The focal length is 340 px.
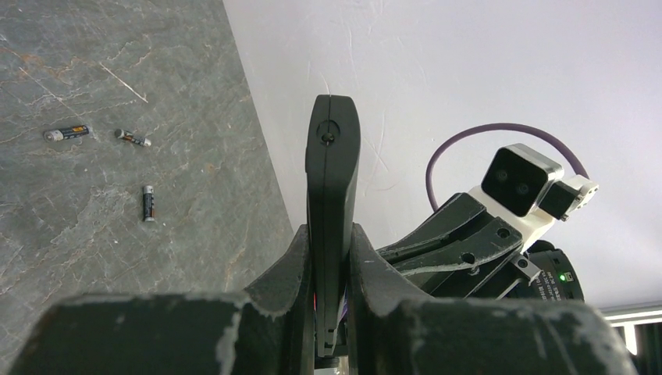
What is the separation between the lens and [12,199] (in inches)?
10.20

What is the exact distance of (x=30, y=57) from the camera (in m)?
0.298

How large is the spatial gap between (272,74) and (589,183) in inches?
26.48

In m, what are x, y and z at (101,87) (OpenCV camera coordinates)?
(-0.255, -0.109, 0.364)

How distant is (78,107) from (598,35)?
33.77 inches

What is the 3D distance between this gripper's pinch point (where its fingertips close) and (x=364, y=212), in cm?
66.9

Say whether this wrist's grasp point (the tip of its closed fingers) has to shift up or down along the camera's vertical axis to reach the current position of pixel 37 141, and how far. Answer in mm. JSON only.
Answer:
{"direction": "up", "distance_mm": 59}

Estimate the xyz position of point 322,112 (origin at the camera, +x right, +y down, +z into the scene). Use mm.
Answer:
(-4, -20, 89)

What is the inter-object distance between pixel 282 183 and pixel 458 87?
17.89 inches

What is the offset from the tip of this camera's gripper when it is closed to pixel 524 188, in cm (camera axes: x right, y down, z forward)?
(13.6, -1.8, 9.1)

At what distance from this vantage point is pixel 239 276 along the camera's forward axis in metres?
0.541

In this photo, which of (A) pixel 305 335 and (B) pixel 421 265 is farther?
(B) pixel 421 265

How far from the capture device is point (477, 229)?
233 millimetres

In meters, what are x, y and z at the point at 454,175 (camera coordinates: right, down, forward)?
(0.267, -0.030, 0.761)

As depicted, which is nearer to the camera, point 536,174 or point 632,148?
point 536,174

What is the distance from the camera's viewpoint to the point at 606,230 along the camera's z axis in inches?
28.94

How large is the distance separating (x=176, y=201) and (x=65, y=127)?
153 millimetres

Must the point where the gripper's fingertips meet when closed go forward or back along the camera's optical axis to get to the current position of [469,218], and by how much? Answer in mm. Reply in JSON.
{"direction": "forward", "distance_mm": 82}

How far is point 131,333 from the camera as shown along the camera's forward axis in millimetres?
32

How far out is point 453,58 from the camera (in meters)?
0.705

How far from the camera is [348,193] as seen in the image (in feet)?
0.283

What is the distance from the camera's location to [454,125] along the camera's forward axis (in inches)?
28.96

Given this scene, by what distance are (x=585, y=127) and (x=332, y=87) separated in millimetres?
540

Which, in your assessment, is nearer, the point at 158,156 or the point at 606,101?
the point at 158,156

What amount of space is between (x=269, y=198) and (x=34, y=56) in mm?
462

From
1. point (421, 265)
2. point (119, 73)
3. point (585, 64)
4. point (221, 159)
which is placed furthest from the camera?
point (585, 64)

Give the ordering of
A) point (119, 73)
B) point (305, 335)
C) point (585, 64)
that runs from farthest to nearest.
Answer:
point (585, 64) > point (119, 73) > point (305, 335)
